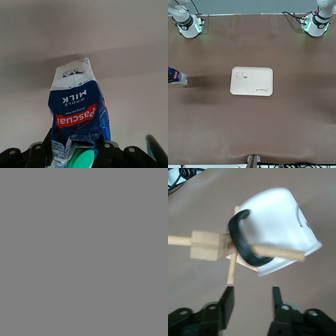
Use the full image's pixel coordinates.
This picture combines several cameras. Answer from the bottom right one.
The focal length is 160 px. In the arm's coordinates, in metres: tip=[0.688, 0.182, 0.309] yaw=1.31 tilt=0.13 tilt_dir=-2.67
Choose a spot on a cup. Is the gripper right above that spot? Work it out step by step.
Cup: at (278, 230)
Going straight down, the gripper lands at: (268, 263)
Gap right in the picture: about 0.030 m
Gap up in the picture: about 0.074 m
Picture right, in the arm's axes = (cos(yaw), sin(yaw)) = (cos(1.31), sin(1.31)) = (0.258, 0.966)
Picture up, in the arm's axes = (-sin(yaw), cos(yaw)) = (-0.966, 0.258)
Move = gap right * picture right + gap up * picture up = 0.030 * (0.258, 0.966) + 0.074 * (-0.966, 0.258) = (-0.064, 0.048) m
Goal = tip + move = (0.688, 0.182) + (-0.064, 0.048) = (0.624, 0.230) m
Length of the move = sqrt((-0.064)^2 + 0.048^2) = 0.080 m
Lined up (within 0.02 m)? 0.080 >= 0.02, so no
